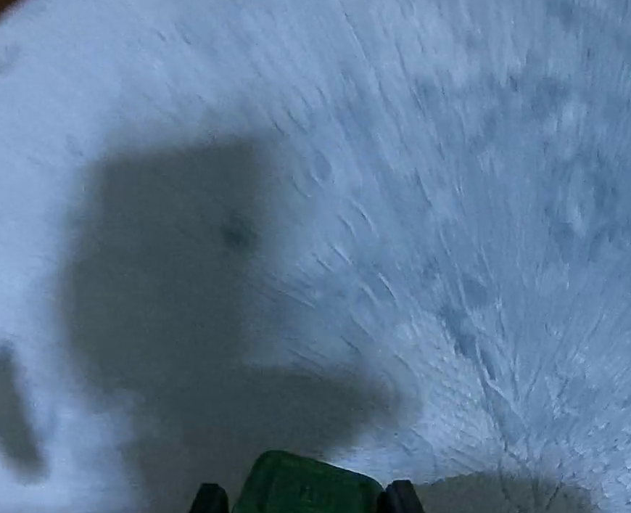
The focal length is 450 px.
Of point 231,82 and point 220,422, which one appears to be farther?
point 231,82

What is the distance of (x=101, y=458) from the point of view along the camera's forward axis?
0.553 ft

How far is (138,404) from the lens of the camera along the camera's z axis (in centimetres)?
16.9

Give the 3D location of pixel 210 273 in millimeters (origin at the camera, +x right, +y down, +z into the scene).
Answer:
(-41, 6, 172)

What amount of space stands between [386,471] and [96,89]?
0.747 feet

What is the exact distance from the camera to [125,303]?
179 mm

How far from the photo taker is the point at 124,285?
18.1 cm

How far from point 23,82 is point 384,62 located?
216 mm

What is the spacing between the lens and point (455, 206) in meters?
0.16

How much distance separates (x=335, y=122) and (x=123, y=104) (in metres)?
0.11

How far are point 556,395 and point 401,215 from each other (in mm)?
85

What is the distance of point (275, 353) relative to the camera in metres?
0.16

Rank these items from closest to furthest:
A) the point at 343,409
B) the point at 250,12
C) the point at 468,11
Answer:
the point at 343,409 → the point at 468,11 → the point at 250,12

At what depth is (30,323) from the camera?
19.0cm

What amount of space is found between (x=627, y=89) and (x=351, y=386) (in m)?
0.18

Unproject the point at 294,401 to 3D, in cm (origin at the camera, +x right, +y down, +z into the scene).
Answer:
(-0.7, 5.2, 15.6)

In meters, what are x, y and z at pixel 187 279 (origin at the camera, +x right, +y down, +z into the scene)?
(-0.051, 0.008, 0.174)

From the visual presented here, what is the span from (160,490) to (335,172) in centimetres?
14.7

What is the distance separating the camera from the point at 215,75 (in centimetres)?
19.1

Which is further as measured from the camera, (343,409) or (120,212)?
(120,212)

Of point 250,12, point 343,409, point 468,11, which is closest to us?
point 343,409

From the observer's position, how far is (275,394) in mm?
158

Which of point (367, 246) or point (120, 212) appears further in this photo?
point (120, 212)
